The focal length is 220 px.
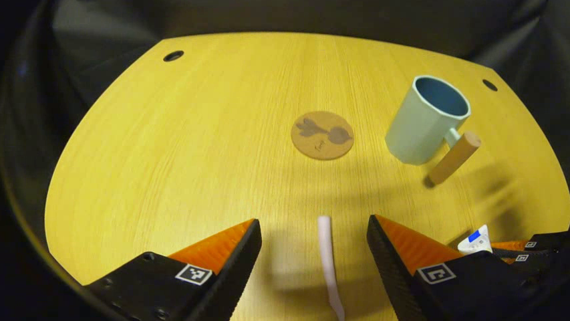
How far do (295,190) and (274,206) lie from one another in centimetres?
3.0

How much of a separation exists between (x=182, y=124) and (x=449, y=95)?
360mm

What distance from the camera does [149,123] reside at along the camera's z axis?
28.4 centimetres

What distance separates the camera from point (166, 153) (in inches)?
10.03

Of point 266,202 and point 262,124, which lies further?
point 262,124

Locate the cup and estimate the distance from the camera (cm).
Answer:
(427, 120), 18.1 cm

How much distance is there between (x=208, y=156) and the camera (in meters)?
0.25

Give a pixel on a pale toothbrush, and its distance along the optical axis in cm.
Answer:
[328, 270], 17.4 cm

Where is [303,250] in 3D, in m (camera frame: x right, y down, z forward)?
(0.014, 0.100, 0.192)

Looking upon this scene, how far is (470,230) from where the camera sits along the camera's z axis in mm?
178

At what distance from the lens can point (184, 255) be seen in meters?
0.10

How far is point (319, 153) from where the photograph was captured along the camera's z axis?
0.25 m

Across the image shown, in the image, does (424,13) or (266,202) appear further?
(424,13)

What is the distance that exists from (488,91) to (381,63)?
30.9cm

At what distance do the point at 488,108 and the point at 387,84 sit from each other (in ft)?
0.84

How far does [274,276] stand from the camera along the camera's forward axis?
0.582 ft

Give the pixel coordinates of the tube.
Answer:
[476, 240]

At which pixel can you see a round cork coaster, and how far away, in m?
(322, 135), 0.266 m

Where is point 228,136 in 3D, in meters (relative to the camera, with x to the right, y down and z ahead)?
(-0.074, -0.034, 0.270)

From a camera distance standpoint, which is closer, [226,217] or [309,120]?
[226,217]

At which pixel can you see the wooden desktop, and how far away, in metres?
(188, 143), 0.264 metres

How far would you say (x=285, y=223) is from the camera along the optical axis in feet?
0.68
